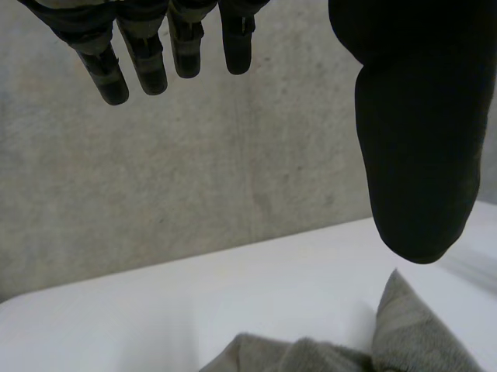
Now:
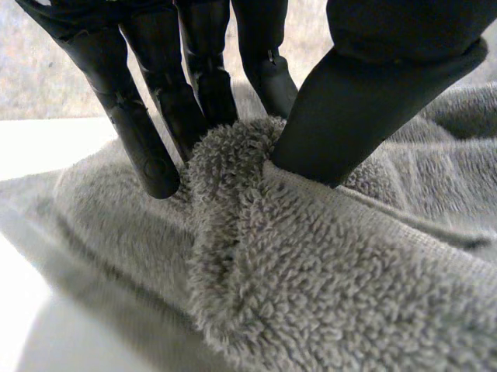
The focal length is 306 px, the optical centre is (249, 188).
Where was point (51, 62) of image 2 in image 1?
[161, 219]
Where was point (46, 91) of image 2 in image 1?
[158, 242]
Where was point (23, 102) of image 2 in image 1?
[142, 253]
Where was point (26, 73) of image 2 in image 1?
[144, 231]
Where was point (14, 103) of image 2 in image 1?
[136, 255]
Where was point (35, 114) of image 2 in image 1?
[150, 260]
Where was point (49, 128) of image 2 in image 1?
[165, 277]
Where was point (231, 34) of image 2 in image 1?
[302, 165]
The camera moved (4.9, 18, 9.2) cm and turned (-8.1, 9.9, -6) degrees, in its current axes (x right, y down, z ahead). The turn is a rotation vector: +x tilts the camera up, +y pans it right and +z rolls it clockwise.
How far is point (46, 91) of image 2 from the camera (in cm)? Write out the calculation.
Match in image 1: (158, 242)
Lens distortion: small
With the camera's turn undone = (158, 242) rotated by (8.1, -9.9, 6) degrees = (95, 187)
Parallax in y = 187 - 91 = 96 px
Pixels from centre = 187 - 188 = -1 px
Depth = (focal length * move down - pixels from centre * move ahead) / parallax = (306 * 18 - (-1) * 9.2) / 96 = (5508 - (-9.2)) / 96 = 5517.2 / 96 = 57.5 cm
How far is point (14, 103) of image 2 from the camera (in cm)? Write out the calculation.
Match in image 1: (136, 255)
Lens distortion: small
With the camera's turn undone = (136, 255) rotated by (8.1, -9.9, 6) degrees = (69, 199)
Parallax in y = 199 - 103 = 96 px
Pixels from centre = 199 - 188 = 11 px
Depth = (focal length * move down - pixels from centre * move ahead) / parallax = (306 * 18 - 11 * 9.2) / 96 = (5508 - 101.2) / 96 = 5406.8 / 96 = 56.3 cm
